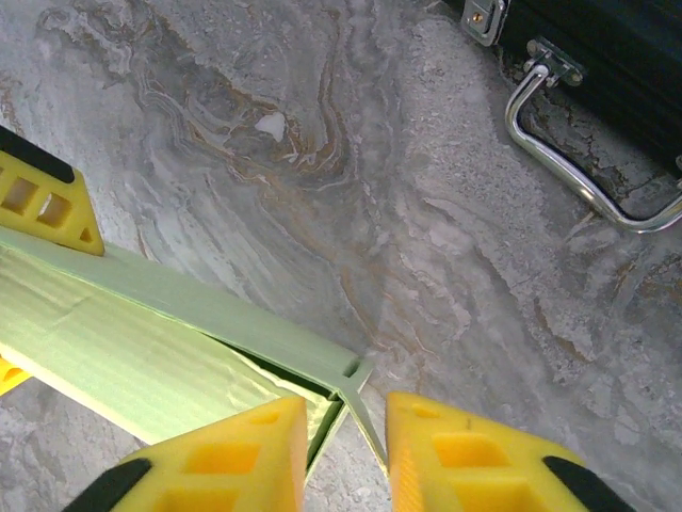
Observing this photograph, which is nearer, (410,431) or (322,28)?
(410,431)

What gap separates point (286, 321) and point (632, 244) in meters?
0.190

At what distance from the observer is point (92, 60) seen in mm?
306

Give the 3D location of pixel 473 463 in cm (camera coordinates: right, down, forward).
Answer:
(2.3, 3.7, 7.3)

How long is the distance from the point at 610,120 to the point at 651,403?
14.6 centimetres

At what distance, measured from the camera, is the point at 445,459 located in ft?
0.239

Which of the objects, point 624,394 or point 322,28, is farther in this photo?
point 322,28

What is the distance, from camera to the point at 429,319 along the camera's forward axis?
0.224m

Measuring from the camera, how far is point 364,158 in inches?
9.96

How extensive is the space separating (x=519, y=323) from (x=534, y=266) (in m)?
0.032

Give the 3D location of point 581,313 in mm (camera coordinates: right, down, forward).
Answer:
(123, 29, 213)

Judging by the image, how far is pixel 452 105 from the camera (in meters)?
0.253

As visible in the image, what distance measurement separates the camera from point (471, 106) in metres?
0.251

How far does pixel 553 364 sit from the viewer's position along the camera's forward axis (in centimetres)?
20.9

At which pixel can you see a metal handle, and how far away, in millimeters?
[581, 176], 220 millimeters

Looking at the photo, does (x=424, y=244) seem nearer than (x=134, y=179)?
Yes

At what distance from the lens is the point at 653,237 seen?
8.53 inches

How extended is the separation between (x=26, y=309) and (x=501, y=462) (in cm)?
15.0
